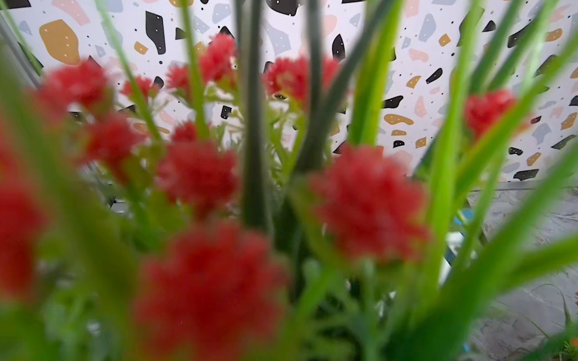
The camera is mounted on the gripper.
Taking depth into account, the spot at x=488, y=5 and the spot at x=155, y=6 are 20.1in apart.
Measured point to point, the spot at x=516, y=312 and the spot at x=475, y=335 are 3.8in apart.
Seen from the camera, the spot at x=516, y=312 lies further off than the spot at x=155, y=6 by about 4.1in.
The distance between the camera and the spot at x=475, y=335 comes out to 18.8in.
From the lens, the spot at x=488, y=5 is about 17.3in away.
Along the camera's viewing axis, the spot at x=124, y=16 is 16.1in out.
The photo places the spot at x=155, y=58 at a depth of 17.9in.
The actual distance between the spot at x=124, y=16 and the spot at x=563, y=3 is close to 26.6in.
